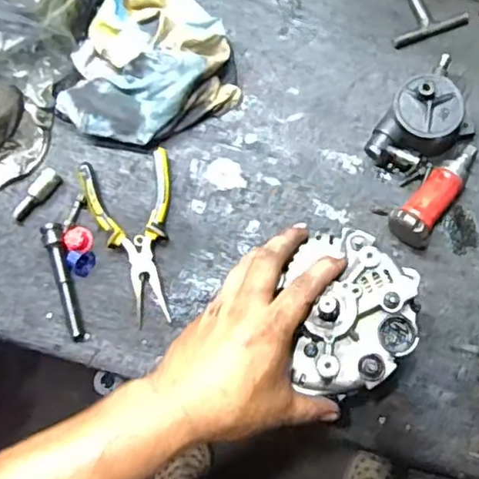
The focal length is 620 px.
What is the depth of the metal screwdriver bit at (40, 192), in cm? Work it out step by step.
Edge pixels: (56, 171), (15, 222)
Actual size across the line of sight ≈ 7.3 cm
Size in the image = √((56 − 15)² + (222 − 171)²) = 65 px
Depth = focal length × actual size / size in the image = 620 × 7.3 / 65 = 69.6 cm
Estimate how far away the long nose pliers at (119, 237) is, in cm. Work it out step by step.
Edge pixels: (82, 164), (170, 322)
Actual size across the line of sight ≈ 20.1 cm
Size in the image = √((170 − 82)² + (322 − 164)²) = 181 px
Depth = focal length × actual size / size in the image = 620 × 20.1 / 181 = 68.9 cm
